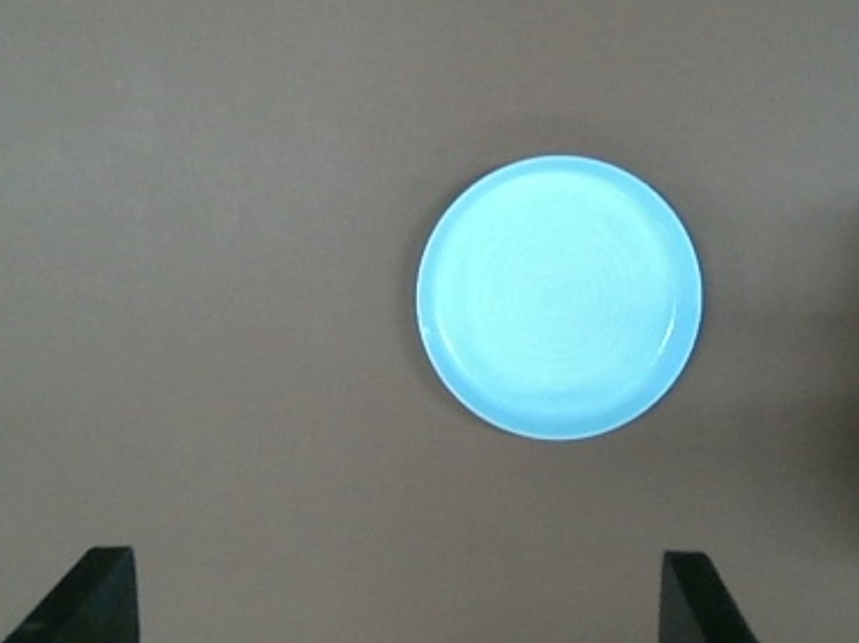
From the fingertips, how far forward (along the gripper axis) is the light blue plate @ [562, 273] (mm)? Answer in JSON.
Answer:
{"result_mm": 432}
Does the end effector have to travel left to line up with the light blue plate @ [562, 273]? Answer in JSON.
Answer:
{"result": false}
